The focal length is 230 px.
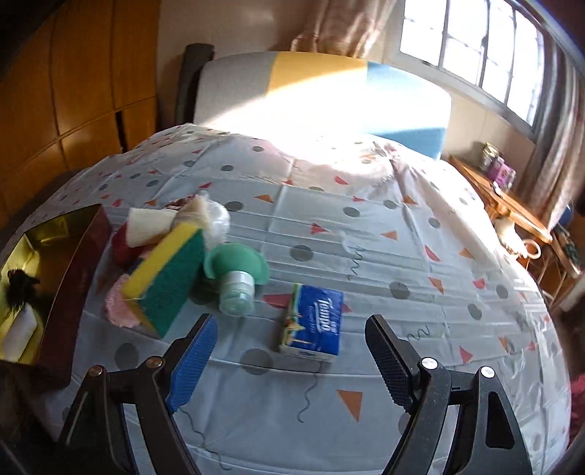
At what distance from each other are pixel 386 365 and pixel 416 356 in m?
0.01

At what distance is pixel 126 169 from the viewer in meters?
0.47

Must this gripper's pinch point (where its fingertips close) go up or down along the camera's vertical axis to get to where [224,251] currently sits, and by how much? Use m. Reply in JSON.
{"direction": "up", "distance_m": 0.041}

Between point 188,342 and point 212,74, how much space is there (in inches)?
45.56

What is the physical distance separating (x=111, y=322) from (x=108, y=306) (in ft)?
0.13

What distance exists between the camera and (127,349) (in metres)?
0.17

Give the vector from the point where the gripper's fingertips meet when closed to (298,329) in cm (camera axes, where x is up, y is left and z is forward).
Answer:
(-3.1, -0.6, 6.9)

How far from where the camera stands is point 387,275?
11.36 inches

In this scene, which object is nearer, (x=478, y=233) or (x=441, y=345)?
(x=441, y=345)

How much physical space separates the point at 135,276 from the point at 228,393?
131 mm

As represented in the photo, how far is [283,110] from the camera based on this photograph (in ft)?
2.58

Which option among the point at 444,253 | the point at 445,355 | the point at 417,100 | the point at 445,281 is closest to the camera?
the point at 445,355

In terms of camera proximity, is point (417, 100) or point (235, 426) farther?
point (417, 100)

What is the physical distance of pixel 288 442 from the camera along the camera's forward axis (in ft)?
0.46

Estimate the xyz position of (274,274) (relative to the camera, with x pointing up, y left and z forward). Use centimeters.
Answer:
(-2.3, 2.0, 27.1)

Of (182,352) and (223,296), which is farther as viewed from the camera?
(223,296)

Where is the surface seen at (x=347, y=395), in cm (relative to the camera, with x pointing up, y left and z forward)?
(-13.1, -5.3, 17.7)

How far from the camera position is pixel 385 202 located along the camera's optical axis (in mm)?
421

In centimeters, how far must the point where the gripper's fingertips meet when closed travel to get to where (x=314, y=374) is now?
10.1

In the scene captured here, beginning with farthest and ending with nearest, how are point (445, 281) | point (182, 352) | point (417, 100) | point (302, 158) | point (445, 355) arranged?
point (417, 100) > point (302, 158) > point (445, 281) > point (445, 355) > point (182, 352)

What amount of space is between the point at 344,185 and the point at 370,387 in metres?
0.40

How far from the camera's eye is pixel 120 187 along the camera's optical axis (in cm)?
40.1

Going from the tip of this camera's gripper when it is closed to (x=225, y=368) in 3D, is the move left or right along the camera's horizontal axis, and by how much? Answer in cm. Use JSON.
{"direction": "left", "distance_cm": 6.2}

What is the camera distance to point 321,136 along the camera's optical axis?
0.74 m

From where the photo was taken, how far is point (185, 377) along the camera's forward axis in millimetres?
70

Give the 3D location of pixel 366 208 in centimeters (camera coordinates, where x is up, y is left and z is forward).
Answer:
(8.8, -14.1, 40.0)

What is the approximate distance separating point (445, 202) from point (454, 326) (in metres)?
0.29
